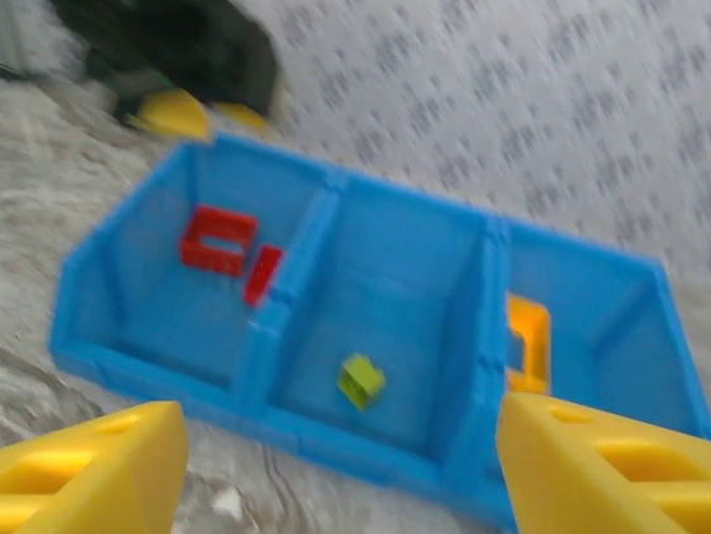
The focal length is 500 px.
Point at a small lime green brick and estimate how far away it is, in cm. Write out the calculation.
Location: (361, 381)
Edges: (343, 363), (375, 395)
Span in pixels = √((375 − 343)² + (395 − 363)²) = 45 px
Real span ≈ 3.5 cm
Depth = focal length × real span / span in pixels = 500 × 3.5 / 45 = 38.9 cm
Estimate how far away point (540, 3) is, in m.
0.500
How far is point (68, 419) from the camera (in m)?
0.375
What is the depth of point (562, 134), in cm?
57.3
